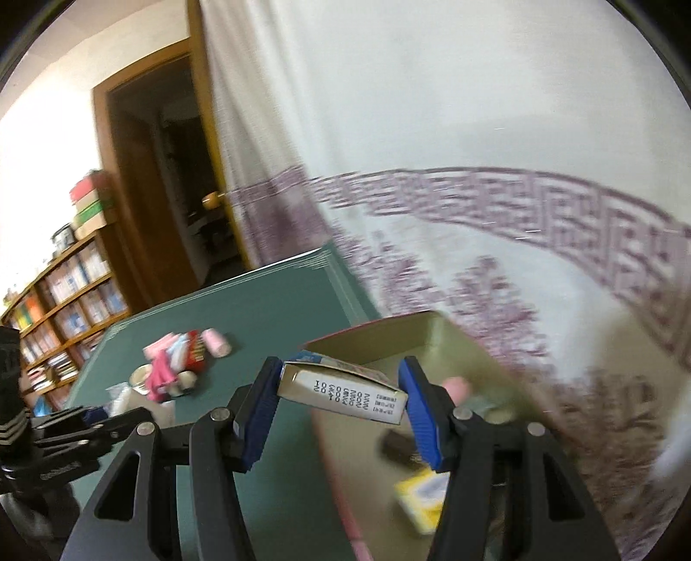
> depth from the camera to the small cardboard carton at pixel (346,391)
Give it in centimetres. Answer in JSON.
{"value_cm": 10.2}
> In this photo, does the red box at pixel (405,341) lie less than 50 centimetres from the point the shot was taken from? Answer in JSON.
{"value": true}
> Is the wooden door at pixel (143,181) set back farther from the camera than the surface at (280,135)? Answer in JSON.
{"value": true}
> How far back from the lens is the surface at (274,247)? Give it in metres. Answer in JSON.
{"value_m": 0.757}
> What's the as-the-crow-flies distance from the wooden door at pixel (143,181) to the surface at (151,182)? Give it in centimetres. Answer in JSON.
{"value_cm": 25.4}
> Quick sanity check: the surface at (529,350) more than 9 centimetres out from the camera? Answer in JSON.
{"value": true}
